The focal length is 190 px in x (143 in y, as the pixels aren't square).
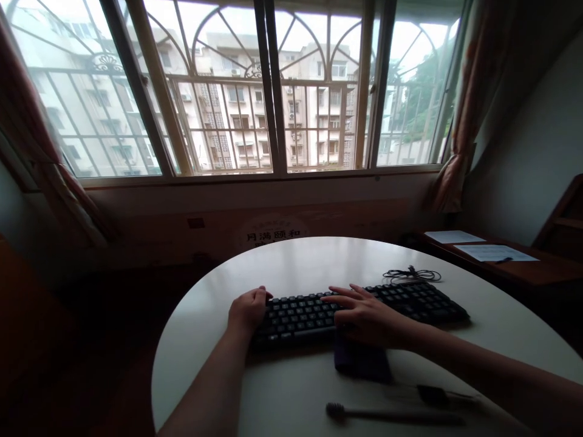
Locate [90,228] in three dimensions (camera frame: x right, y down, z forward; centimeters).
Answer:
(-121.7, 8.2, 119.1)

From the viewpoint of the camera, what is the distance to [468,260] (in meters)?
1.100

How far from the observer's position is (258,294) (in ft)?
1.362

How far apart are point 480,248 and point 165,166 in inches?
82.71

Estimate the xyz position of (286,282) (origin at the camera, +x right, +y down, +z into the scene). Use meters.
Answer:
(-0.044, 0.836, 1.892)

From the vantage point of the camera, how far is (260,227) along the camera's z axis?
1514 mm

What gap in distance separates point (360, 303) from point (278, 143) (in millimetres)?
1309

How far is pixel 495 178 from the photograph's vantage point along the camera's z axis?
153.8cm

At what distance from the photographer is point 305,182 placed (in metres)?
1.474

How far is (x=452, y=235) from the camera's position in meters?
1.372

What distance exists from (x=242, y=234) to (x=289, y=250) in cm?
65.6

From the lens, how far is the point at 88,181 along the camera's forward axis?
121.8cm

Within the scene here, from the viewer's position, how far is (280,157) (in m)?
1.348

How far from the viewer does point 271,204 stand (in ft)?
4.826

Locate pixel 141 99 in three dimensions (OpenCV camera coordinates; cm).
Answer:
(-81.6, -85.8, 107.1)

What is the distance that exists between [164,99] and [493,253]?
7.456 ft

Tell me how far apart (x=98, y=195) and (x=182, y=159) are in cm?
57.4
